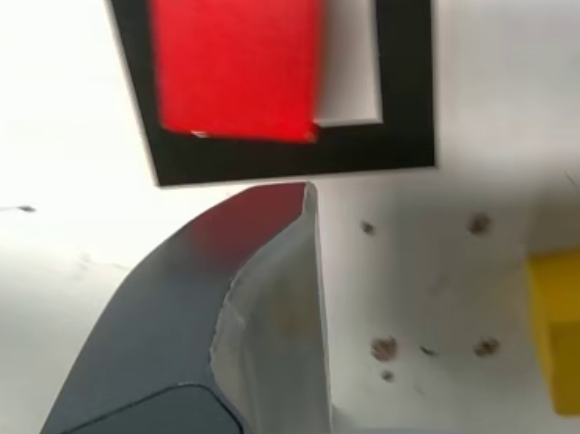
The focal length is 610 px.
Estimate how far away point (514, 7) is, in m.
0.175
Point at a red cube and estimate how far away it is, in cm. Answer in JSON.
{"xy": [239, 18], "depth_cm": 14.4}
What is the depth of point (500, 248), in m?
0.216
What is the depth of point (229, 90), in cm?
15.3
